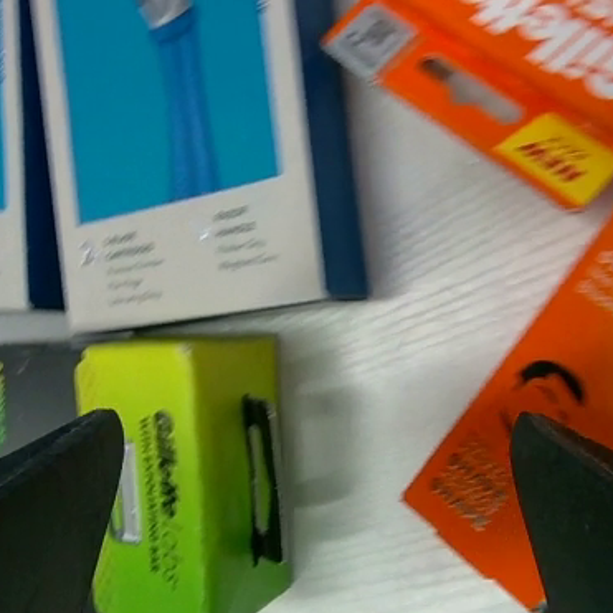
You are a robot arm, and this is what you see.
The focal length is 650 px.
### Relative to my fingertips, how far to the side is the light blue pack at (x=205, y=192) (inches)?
1.3 in to the left

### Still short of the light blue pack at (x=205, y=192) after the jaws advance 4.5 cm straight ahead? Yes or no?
yes

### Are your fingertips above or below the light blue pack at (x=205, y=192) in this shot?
below

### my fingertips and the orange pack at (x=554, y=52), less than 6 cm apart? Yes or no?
no

